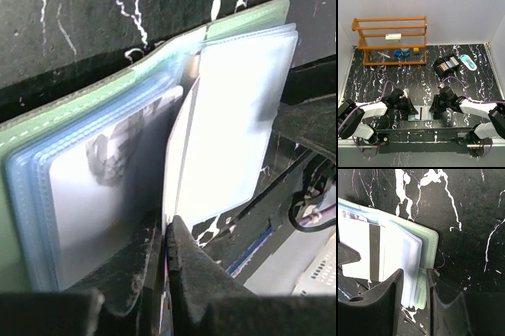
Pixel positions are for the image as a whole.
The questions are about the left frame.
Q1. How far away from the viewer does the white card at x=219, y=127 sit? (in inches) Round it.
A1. Estimated at 7 inches.

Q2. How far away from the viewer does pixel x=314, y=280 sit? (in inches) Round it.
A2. Estimated at 30 inches.

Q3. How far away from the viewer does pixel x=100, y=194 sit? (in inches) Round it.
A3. Estimated at 5 inches.

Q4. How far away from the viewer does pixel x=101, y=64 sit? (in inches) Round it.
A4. Estimated at 5 inches.

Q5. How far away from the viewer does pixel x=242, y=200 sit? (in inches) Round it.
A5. Estimated at 9 inches.

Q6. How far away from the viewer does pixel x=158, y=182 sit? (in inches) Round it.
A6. Estimated at 6 inches.

